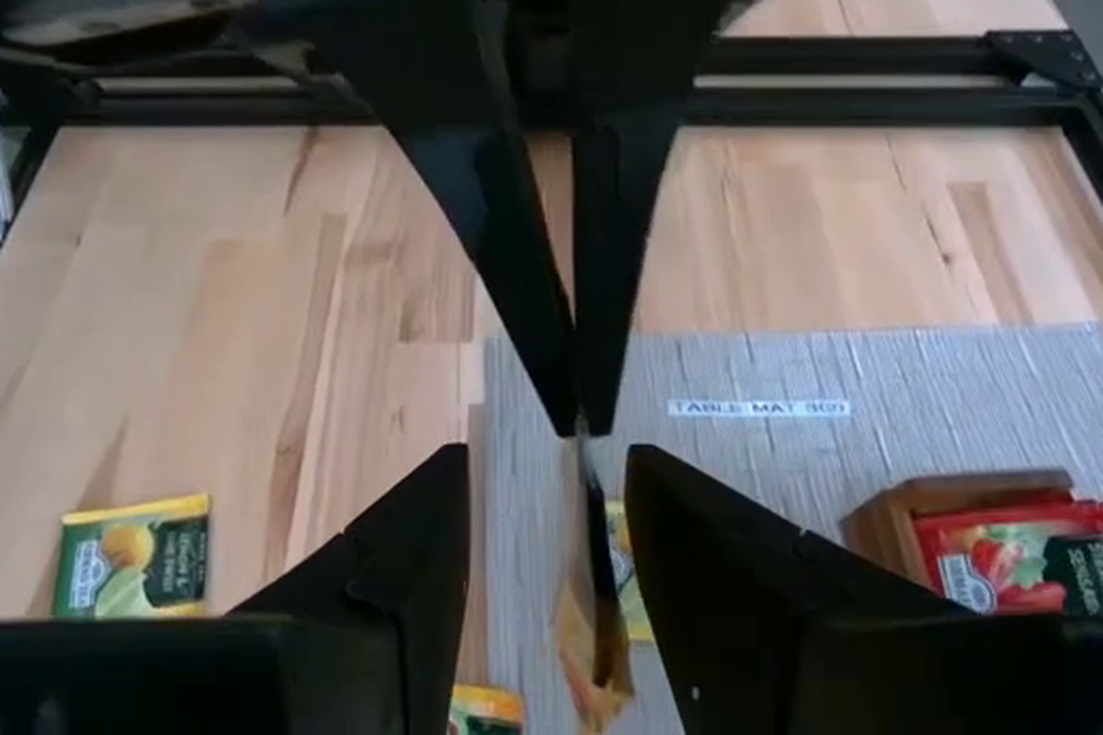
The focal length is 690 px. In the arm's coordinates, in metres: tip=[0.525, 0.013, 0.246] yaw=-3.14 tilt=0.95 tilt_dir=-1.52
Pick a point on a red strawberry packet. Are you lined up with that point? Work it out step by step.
Red strawberry packet: at (1020, 560)
Where the gripper would land if lowered vertically: (551, 693)
Offset right in the image ≈ 0.190 m
Offset up in the image ≈ 0.040 m
Image right, in the arm's axes = (cos(yaw), sin(yaw)) = (cos(-3.14), sin(-3.14)) = (-1.000, -0.002)
Image up, in the arm's axes = (-sin(yaw), cos(yaw)) = (0.002, -1.000)
Move = offset right × image right + offset up × image up = 0.190 × (-1.000, -0.002) + 0.040 × (0.002, -1.000) = (-0.190, -0.040) m
Goal = tip + move = (0.525, 0.013) + (-0.190, -0.040) = (0.335, -0.027) m
Length of the move = √((-0.190)² + (-0.040)²) = 0.194 m
Lined up (within 0.02 m)? 0.194 ≥ 0.02, so no
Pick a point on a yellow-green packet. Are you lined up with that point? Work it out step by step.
Yellow-green packet: at (131, 556)
Where the gripper would land if lowered vertically: (551, 693)
Offset right in the image ≈ -0.208 m
Offset up in the image ≈ 0.061 m
Image right, in the arm's axes = (cos(yaw), sin(yaw)) = (cos(-3.14), sin(-3.14)) = (-1.000, -0.002)
Image up, in the arm's axes = (-sin(yaw), cos(yaw)) = (0.002, -1.000)
Move = offset right × image right + offset up × image up = -0.208 × (-1.000, -0.002) + 0.061 × (0.002, -1.000) = (0.208, -0.061) m
Goal = tip + move = (0.525, 0.013) + (0.208, -0.061) = (0.733, -0.048) m
Length of the move = √(0.208² + (-0.061)²) = 0.217 m
Lined up (within 0.02 m)? 0.217 ≥ 0.02, so no
